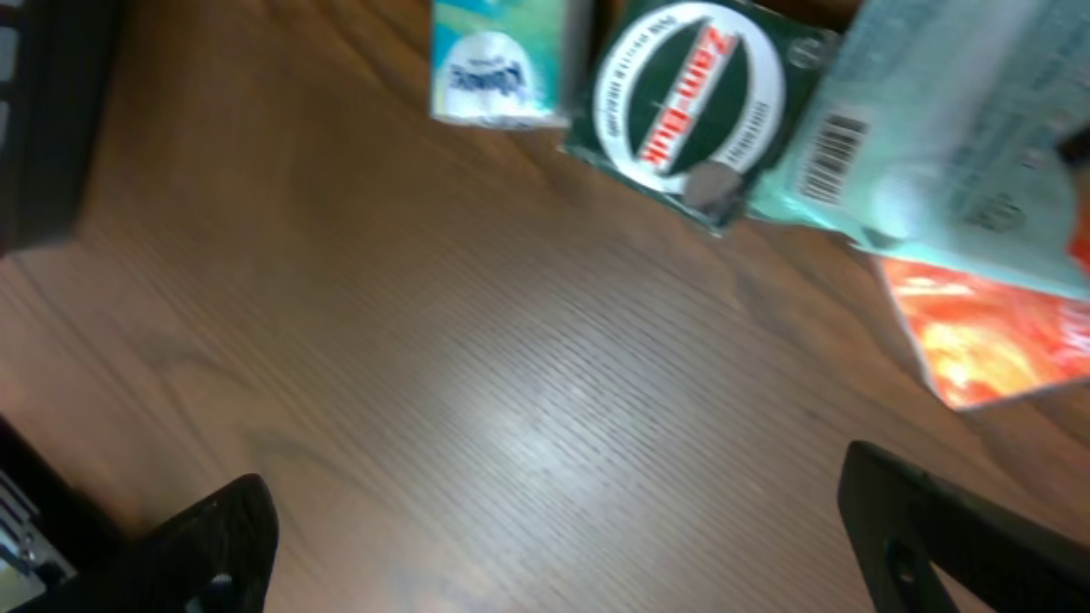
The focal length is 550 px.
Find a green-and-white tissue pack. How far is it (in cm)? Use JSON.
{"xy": [508, 43], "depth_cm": 17.9}
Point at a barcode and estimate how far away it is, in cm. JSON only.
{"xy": [842, 133], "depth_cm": 14.7}
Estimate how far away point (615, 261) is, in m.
0.211
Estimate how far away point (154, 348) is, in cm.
33.5
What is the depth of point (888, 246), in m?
0.144
